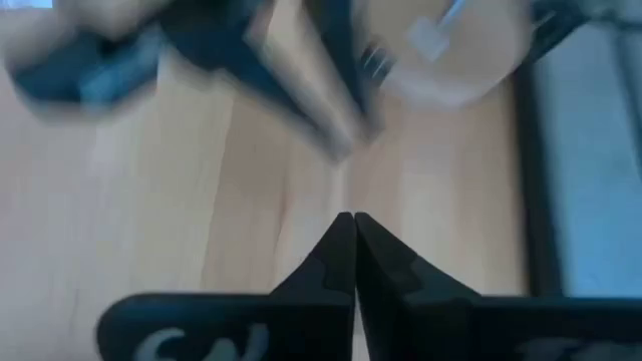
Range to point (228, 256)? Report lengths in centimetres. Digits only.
24.4
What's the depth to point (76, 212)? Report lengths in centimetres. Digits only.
23.6
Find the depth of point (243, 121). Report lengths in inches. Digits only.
10.9
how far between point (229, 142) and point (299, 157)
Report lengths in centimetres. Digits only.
5.9
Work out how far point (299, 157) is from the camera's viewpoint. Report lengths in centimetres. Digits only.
27.5
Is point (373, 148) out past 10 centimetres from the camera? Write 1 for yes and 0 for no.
1
